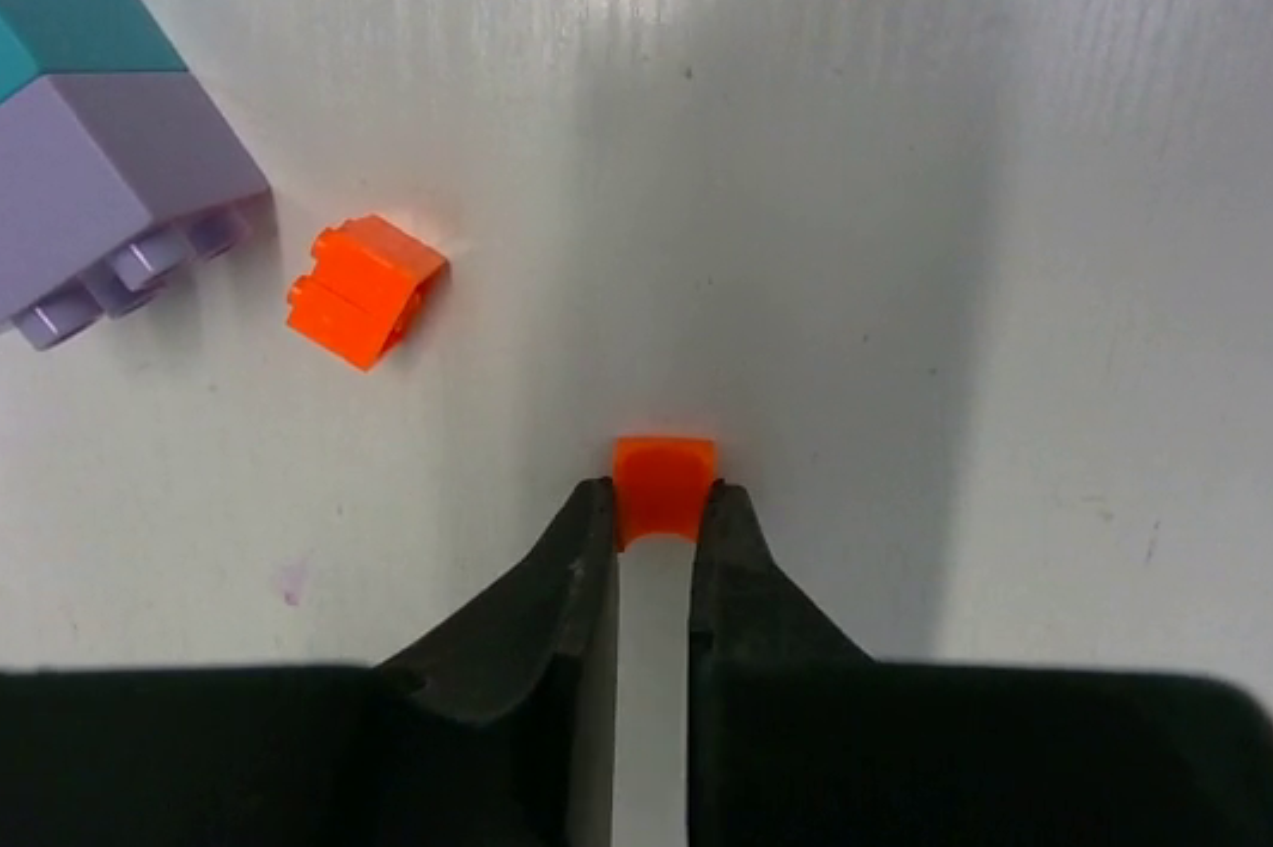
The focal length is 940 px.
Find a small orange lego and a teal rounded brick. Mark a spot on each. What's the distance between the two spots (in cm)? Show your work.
Small orange lego: at (357, 305), depth: about 12.7 cm
Teal rounded brick: at (22, 5), depth: about 10.4 cm
Offset in the image plane: about 4.3 cm
Depth offset = 12.7 - 10.4 = 2.3 cm
Distance = sqrt(offset in the image plane^2 + depth offset^2) = sqrt(4.3^2 + 2.3^2) = 4.9 cm
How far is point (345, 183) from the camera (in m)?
0.136
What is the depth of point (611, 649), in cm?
12.5
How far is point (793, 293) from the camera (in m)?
0.141
